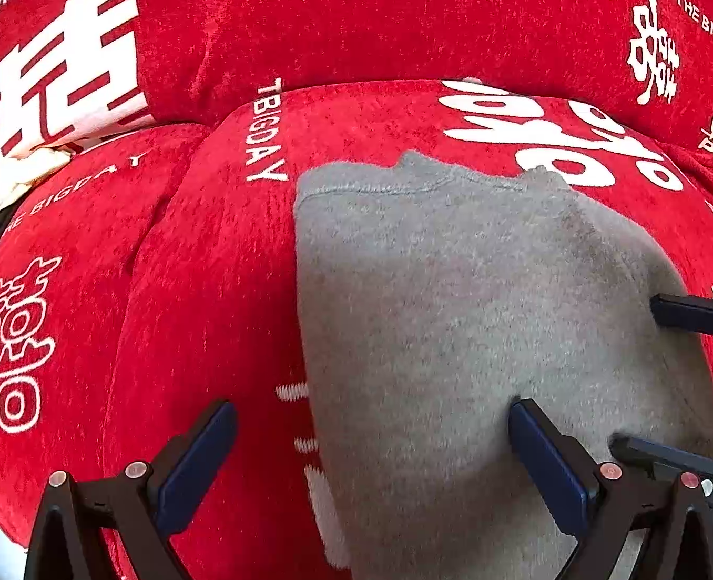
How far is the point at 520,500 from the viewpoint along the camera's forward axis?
86 mm

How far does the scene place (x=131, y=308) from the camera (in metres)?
0.195

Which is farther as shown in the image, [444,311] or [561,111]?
[561,111]

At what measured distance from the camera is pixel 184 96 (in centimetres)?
31.8

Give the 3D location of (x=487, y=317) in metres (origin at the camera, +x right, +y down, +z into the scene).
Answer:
(0.052, 0.011, 0.120)

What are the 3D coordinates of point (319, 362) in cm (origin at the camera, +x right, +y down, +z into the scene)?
(-1.4, 2.8, 12.2)

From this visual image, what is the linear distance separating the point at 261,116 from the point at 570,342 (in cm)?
36.1

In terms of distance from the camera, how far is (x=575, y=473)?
58mm

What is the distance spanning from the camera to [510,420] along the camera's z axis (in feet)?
0.324

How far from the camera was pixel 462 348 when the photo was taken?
0.115 m

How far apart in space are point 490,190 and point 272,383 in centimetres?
15.2

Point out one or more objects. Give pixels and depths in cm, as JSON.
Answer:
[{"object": "red sofa", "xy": [200, 316], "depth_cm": 17.2}, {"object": "grey garment", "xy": [474, 327], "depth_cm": 11.8}]

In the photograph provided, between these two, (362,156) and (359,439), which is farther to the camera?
(362,156)

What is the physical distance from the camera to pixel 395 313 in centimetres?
12.4

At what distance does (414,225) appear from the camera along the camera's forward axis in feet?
0.485

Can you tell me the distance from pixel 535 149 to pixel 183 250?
1.025 feet

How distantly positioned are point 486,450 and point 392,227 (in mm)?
102

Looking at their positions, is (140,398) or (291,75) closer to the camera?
(140,398)
